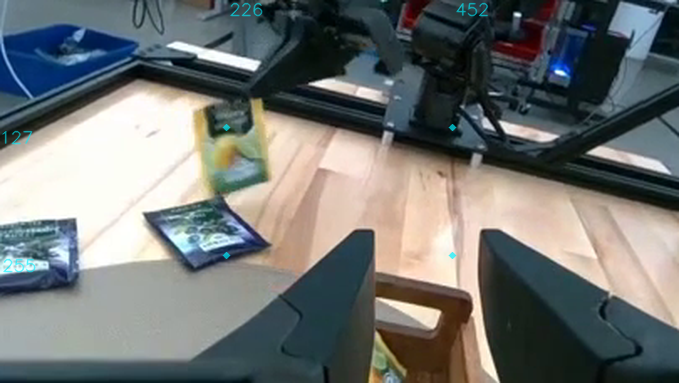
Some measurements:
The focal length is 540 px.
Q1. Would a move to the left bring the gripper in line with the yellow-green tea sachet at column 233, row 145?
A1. yes

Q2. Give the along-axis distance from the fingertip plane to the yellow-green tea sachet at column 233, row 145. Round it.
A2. about 32 cm

